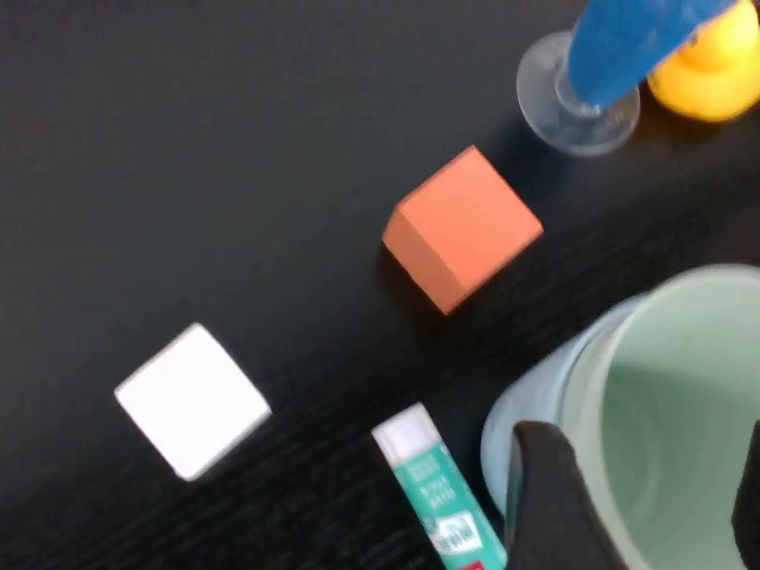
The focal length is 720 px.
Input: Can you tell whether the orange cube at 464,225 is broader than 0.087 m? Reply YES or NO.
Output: NO
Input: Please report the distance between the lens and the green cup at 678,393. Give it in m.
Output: 0.232 m
